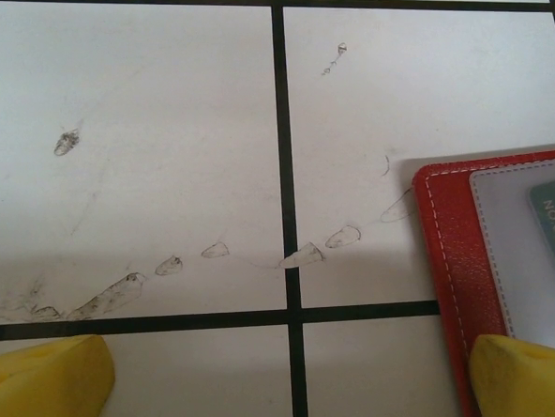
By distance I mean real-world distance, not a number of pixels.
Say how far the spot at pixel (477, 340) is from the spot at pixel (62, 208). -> 11.4 centimeters
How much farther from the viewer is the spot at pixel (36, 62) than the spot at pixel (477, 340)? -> 2.3 centimeters
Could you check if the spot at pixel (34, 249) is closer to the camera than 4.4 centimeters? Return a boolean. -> false
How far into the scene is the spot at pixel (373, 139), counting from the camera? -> 11.4 centimeters
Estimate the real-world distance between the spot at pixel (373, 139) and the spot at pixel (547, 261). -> 5.9 centimeters
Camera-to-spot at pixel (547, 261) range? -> 10.1 centimeters
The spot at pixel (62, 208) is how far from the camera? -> 10.2 centimeters
